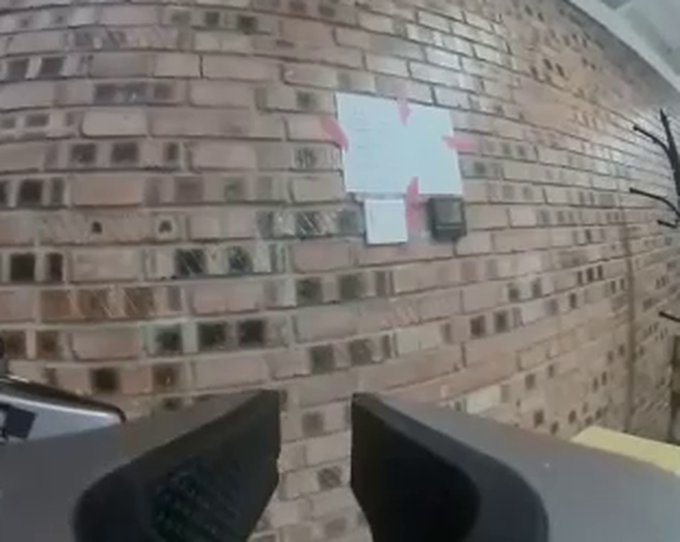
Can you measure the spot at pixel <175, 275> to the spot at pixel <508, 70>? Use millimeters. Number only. 1031
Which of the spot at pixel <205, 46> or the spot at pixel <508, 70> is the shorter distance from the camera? spot at pixel <205, 46>
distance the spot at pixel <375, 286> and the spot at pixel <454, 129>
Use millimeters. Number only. 425
